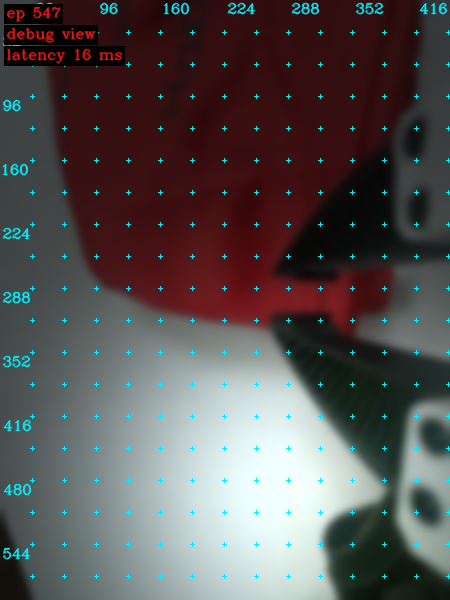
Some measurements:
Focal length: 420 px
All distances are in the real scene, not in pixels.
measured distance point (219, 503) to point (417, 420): 20.8 centimeters
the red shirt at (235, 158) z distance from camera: 16.3 centimeters
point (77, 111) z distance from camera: 18.7 centimeters
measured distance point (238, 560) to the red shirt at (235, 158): 22.4 centimeters
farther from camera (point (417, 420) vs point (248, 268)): point (248, 268)
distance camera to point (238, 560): 24.7 centimeters
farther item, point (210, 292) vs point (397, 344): point (397, 344)
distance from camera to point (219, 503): 24.9 centimeters
